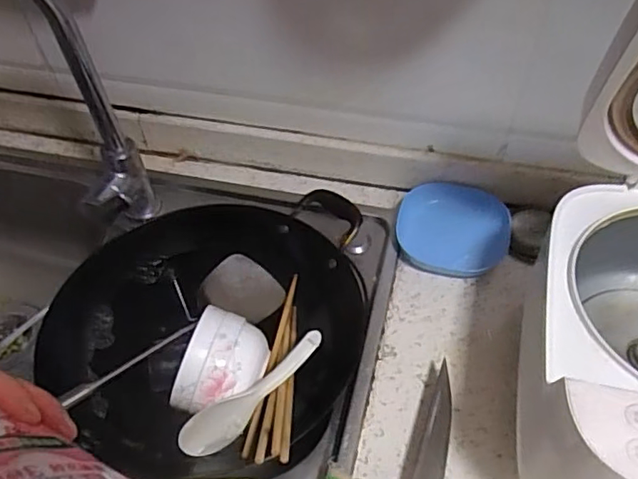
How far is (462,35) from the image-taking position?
1.971 ft

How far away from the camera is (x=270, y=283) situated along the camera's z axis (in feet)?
2.288

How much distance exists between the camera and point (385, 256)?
667 millimetres

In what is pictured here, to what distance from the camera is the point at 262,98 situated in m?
0.710

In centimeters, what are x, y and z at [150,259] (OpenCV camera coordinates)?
(-20.8, 2.5, 70.2)

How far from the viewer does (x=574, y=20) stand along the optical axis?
0.563 m

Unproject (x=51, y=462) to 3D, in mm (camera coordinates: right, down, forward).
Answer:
(-126, 105, 264)

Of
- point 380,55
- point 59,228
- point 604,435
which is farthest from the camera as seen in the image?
point 59,228

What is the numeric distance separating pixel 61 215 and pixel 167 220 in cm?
24.5

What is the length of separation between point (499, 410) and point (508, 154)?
0.301m

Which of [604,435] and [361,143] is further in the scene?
[361,143]

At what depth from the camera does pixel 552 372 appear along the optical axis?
40.5 cm

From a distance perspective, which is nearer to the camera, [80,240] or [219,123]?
[219,123]

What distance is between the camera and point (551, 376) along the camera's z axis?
405mm

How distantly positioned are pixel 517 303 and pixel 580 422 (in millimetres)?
278

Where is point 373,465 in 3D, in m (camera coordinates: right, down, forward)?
(0.051, 0.213, 0.526)

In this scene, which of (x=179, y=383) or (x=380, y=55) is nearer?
(x=179, y=383)

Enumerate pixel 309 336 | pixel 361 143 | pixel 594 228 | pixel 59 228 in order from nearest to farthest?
pixel 594 228 < pixel 309 336 < pixel 361 143 < pixel 59 228

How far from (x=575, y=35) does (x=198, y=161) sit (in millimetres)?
488

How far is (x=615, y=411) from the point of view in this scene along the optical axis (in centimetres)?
35.6

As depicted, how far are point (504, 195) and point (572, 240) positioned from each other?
206mm

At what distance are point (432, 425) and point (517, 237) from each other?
0.257m

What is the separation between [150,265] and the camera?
27.62 inches
